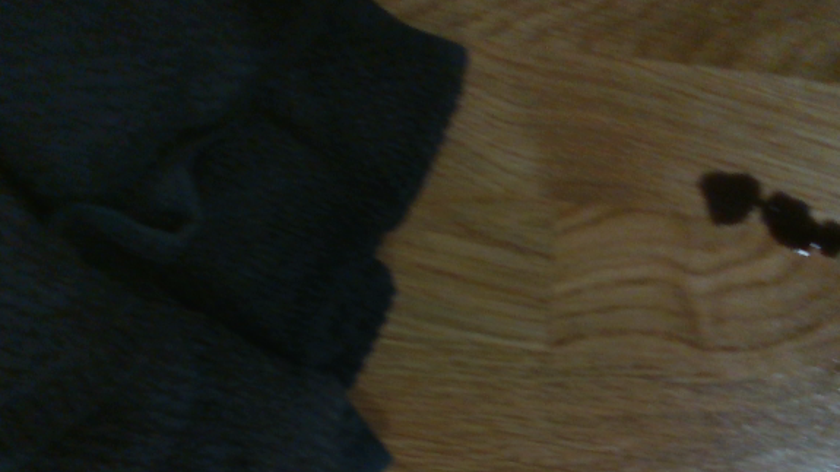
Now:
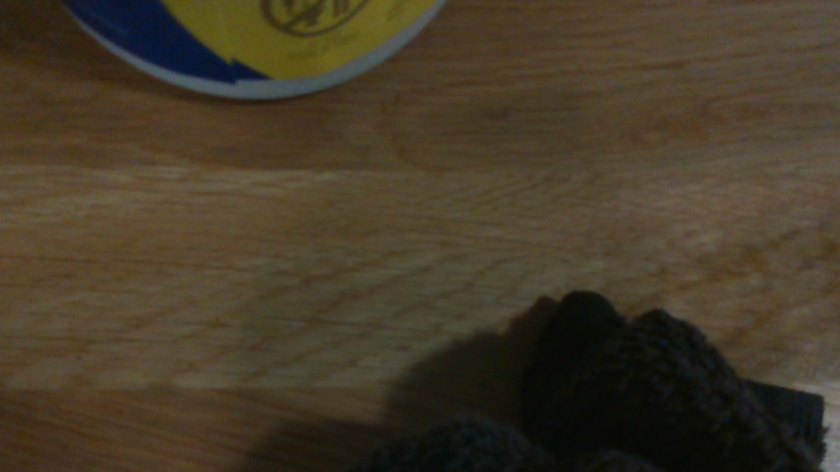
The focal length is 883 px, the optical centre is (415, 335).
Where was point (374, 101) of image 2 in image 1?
out of view
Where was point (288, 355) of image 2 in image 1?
out of view
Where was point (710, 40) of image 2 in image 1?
out of view
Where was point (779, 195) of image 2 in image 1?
out of view
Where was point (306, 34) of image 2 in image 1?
out of view
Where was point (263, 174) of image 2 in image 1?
out of view
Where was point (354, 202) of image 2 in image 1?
out of view
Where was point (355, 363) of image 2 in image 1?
out of view
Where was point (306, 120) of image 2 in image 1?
out of view
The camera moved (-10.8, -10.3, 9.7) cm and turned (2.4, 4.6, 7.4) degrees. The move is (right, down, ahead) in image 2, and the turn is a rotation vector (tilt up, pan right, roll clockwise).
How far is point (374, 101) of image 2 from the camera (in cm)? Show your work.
Match in image 1: out of view, so can't triangulate
Depth by eye ≈ 21.6 cm
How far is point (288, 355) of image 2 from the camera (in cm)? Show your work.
Match in image 1: out of view, so can't triangulate
Depth by eye ≈ 20.2 cm
